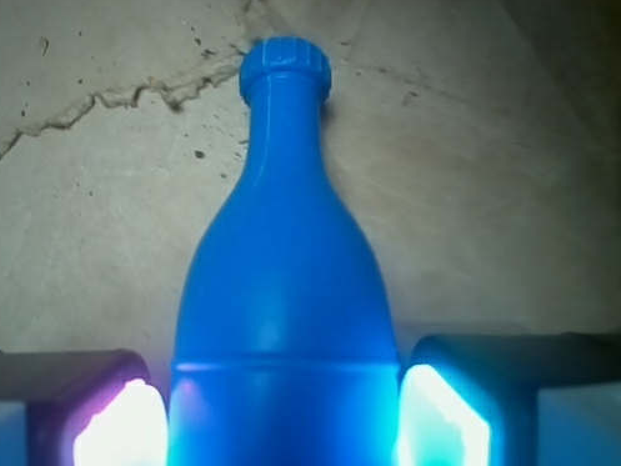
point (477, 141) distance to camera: 3.8 inches
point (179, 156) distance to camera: 3.7 inches
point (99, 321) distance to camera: 3.3 inches
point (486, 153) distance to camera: 3.7 inches
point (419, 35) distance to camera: 3.9 inches
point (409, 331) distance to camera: 3.5 inches
